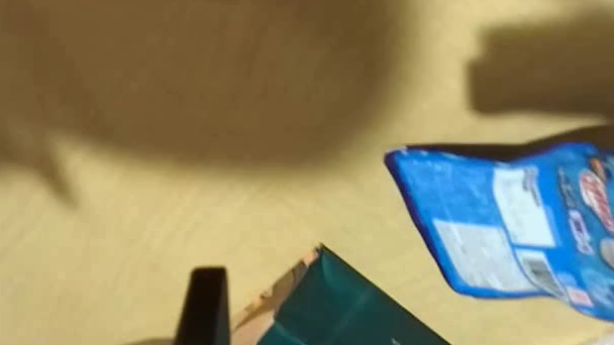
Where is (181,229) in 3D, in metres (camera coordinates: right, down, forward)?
(-0.073, 0.034, 0.429)

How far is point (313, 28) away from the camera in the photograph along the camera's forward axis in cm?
29.8

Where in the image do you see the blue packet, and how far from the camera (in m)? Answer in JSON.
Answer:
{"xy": [544, 224], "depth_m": 0.283}

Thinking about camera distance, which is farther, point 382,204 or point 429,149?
point 382,204

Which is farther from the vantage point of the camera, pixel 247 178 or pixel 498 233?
pixel 247 178

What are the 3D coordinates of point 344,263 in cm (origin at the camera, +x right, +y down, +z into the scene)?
(2.0, 4.7, 38.0)

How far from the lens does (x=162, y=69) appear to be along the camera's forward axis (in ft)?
1.15

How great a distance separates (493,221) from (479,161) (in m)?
0.03

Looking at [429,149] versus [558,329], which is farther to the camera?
[558,329]

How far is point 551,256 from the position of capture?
11.42 inches

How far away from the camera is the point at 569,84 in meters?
0.26

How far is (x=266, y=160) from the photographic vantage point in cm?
35.9

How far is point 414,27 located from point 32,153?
0.27 m

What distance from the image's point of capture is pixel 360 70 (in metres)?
0.30

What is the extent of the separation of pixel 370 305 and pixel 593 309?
114 mm

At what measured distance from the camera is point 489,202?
0.965 ft

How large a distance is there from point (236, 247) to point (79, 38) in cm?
13.9

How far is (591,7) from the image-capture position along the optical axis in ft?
0.79
